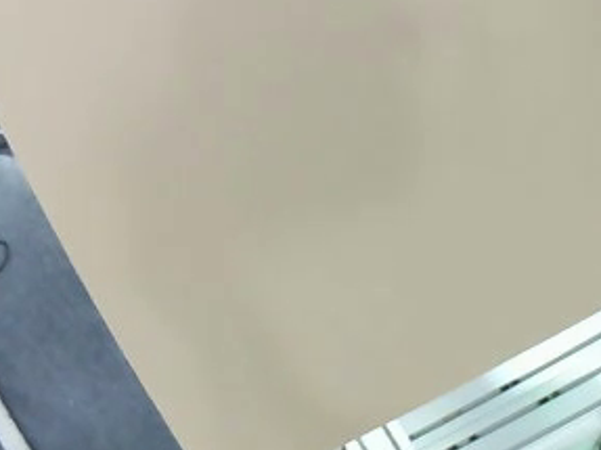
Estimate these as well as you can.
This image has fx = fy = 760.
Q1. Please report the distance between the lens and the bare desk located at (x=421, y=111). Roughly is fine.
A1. about 559 mm

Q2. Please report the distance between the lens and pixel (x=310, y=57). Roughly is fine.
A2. about 573 mm

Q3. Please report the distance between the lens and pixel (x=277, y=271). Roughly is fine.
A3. about 588 mm

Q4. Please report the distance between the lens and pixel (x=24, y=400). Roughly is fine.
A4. about 1661 mm

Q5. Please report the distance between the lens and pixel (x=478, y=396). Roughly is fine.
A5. about 698 mm

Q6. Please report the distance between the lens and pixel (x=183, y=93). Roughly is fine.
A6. about 595 mm

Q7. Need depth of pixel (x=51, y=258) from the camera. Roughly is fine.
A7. about 1628 mm

